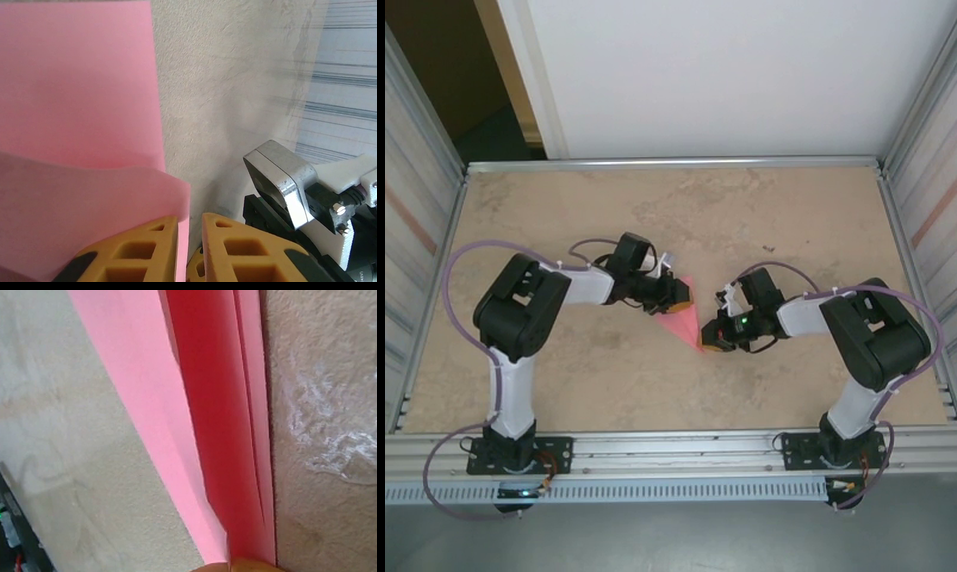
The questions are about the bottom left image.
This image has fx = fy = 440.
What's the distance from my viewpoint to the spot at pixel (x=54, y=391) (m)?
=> 0.192 metres, roughly.
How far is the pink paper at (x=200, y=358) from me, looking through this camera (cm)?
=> It's 8.2 centimetres away.
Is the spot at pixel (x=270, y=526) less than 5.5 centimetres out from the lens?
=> nope
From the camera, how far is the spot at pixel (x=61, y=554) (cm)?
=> It's 30.9 centimetres away.
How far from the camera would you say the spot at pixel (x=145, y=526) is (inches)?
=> The camera is 5.7 inches from the spot at pixel (x=145, y=526).
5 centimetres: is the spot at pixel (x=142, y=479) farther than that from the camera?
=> yep
